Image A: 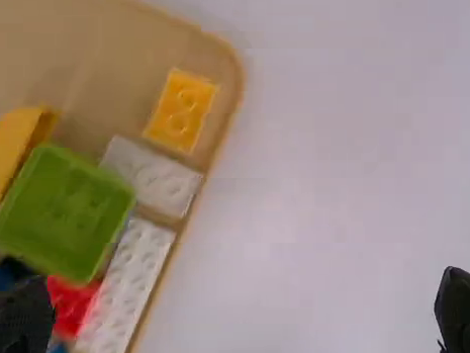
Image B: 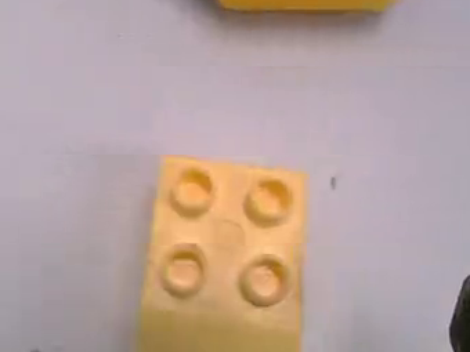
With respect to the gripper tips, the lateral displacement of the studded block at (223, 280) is 7mm to the right.
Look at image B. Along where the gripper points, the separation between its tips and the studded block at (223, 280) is 13mm.
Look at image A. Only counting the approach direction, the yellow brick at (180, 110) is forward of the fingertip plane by 170mm.
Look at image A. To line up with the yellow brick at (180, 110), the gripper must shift left.
